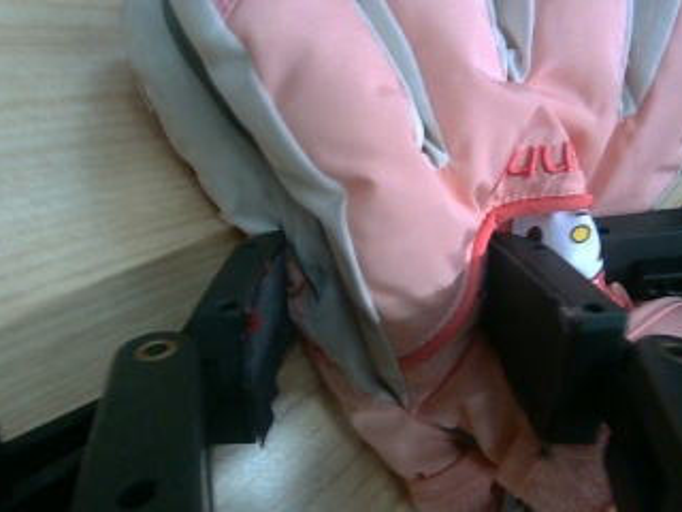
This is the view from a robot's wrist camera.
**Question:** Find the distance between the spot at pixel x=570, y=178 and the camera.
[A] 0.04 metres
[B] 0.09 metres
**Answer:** B

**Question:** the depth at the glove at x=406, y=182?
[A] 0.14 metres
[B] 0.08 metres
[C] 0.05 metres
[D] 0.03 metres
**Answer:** B

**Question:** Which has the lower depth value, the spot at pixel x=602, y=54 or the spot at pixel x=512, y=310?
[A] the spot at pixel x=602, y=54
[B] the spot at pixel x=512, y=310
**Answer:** B

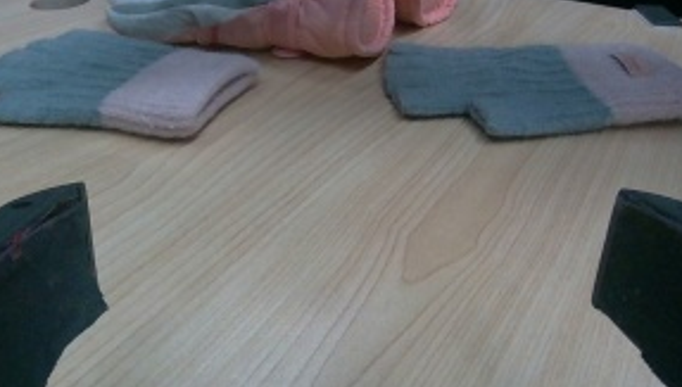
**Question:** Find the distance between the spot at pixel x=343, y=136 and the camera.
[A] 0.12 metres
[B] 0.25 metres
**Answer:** B

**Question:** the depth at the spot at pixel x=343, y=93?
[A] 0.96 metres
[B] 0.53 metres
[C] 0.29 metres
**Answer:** C

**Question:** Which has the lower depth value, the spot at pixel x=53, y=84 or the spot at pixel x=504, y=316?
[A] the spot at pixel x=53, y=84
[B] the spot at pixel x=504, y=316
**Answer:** B

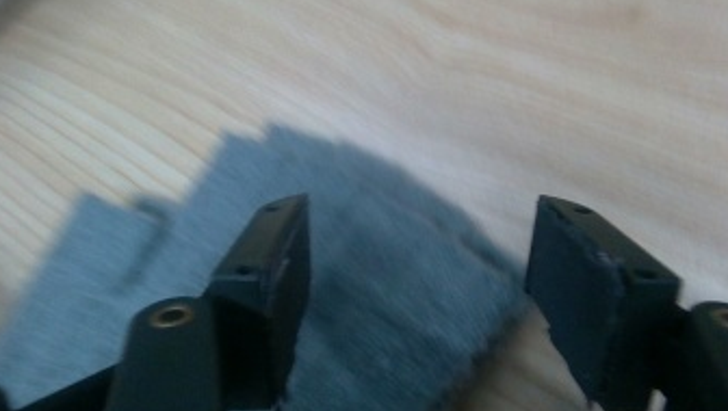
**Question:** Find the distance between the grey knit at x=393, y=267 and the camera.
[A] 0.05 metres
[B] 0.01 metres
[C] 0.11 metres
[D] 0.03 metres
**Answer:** C

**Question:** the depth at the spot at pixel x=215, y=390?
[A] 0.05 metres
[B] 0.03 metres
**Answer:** A

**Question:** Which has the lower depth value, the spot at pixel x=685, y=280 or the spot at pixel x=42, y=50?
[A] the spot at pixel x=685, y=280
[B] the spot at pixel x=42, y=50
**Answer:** A

